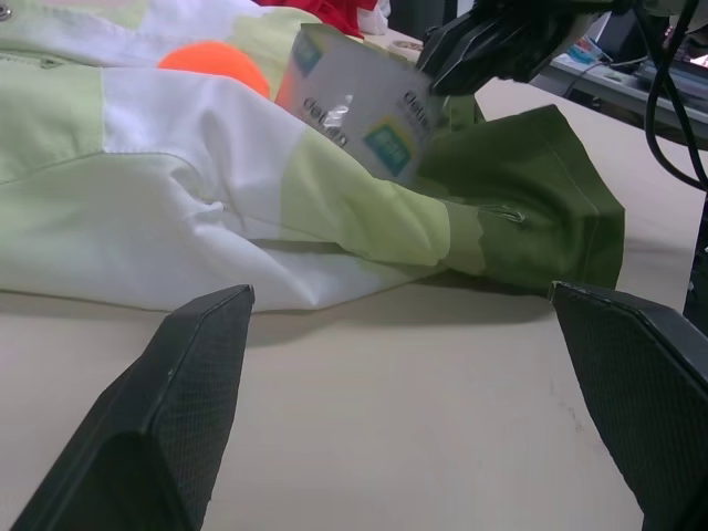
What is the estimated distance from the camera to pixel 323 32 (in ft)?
0.673

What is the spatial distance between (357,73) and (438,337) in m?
0.133

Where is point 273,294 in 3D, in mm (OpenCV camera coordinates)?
(-34, 12, 184)

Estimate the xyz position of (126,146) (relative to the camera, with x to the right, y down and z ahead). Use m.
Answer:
(-0.087, -0.046, 0.166)

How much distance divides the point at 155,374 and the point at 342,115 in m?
0.178

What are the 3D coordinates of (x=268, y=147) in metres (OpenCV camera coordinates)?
(-0.037, -0.052, 0.189)

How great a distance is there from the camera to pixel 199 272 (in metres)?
0.176

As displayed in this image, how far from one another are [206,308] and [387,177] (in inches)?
6.65

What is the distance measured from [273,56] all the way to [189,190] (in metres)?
0.203

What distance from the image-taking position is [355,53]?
0.207m

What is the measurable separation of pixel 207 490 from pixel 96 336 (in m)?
0.117

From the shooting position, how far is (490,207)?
244 mm

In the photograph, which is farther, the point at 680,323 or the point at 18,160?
the point at 18,160

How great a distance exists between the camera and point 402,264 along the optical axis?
0.729 ft

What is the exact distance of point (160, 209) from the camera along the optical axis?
0.559 feet

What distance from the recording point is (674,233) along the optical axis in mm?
373

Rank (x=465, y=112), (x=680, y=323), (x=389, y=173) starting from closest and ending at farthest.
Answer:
(x=680, y=323) → (x=389, y=173) → (x=465, y=112)

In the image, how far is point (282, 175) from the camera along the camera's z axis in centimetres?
19.1

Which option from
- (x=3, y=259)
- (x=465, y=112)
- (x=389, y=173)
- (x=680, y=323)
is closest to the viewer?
(x=680, y=323)

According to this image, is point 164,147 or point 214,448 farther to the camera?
point 164,147

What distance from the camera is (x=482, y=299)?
0.782ft

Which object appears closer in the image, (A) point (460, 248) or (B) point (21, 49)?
(A) point (460, 248)

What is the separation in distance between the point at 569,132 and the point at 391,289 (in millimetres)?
172
